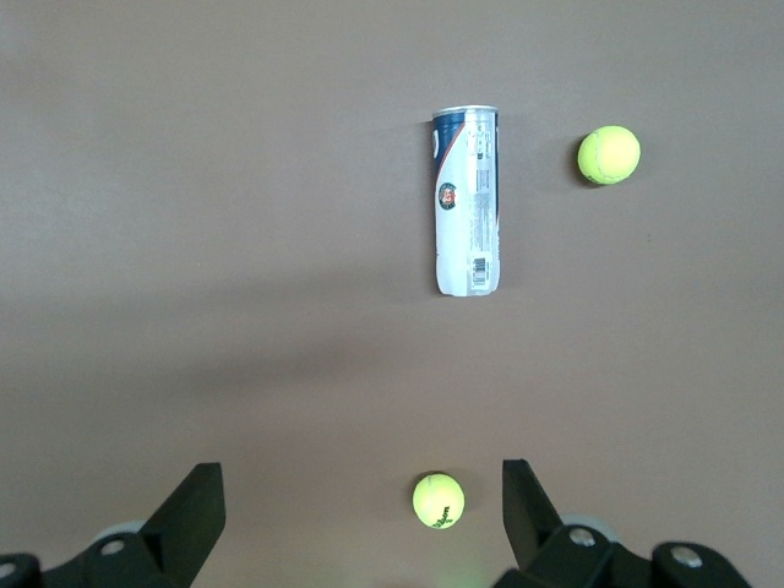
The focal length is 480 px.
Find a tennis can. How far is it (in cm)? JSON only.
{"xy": [466, 202], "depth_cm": 53.0}
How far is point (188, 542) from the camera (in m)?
0.13
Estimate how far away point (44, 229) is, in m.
0.59
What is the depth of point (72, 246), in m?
0.60
